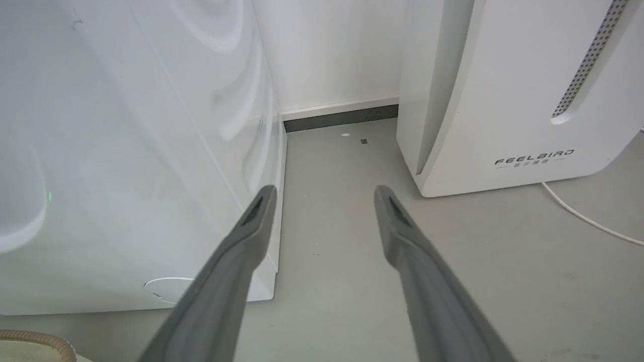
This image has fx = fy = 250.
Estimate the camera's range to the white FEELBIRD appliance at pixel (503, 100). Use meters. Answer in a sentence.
From the lens, the white FEELBIRD appliance at pixel (503, 100) is about 0.341 m away.
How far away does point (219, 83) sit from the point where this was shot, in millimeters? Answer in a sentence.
The camera is separated from point (219, 83) by 293 mm.
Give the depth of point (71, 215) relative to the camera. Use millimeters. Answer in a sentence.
The distance from the camera to point (71, 215) is 220 mm.
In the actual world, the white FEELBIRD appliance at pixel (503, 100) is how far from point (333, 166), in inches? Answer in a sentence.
The estimated distance from point (333, 166) to the white FEELBIRD appliance at pixel (503, 100) is 15.2 in.
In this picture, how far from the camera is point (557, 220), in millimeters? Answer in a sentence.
From the lens, point (557, 220) is about 448 mm away.
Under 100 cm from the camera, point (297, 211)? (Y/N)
Y.
